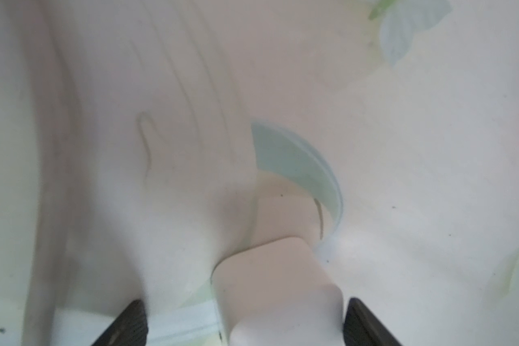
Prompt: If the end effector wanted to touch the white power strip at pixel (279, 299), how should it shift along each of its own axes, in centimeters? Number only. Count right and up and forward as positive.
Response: 1.0, 1.4, -0.5

